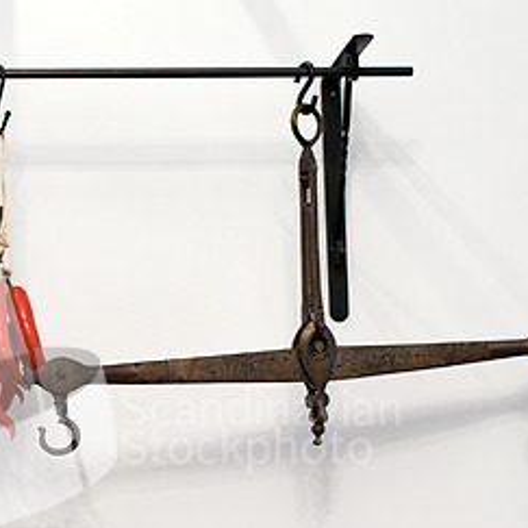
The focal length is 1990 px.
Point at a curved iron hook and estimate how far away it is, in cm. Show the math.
Position in the image: (305, 109)
Edges: (305, 61), (307, 148)
Size in the image = sqrt((307 - 305)^2 + (148 - 61)^2) = 87 px
True size ≈ 7.8 cm
Depth = focal length * true size / size in the image = 1990 * 7.8 / 87 = 178.4 cm
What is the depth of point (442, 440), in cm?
181.3
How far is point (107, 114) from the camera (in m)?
1.822
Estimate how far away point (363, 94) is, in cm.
183.6
